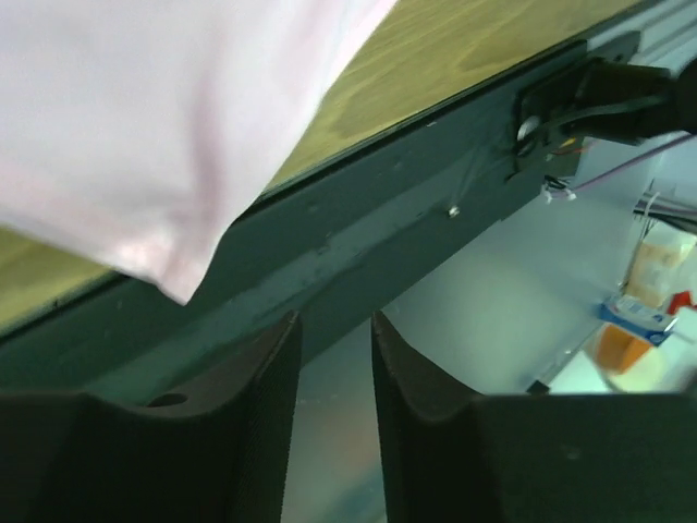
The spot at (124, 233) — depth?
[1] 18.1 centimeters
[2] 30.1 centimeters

1

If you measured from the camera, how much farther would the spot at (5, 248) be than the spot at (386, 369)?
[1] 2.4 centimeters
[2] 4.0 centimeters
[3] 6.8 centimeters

3

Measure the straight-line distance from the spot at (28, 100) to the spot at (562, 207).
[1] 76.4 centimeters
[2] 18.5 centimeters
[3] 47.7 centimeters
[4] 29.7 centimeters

3

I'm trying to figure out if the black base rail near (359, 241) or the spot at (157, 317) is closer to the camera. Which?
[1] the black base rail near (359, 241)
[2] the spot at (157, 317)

2

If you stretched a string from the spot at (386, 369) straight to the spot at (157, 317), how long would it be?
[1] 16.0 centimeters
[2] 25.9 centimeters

1

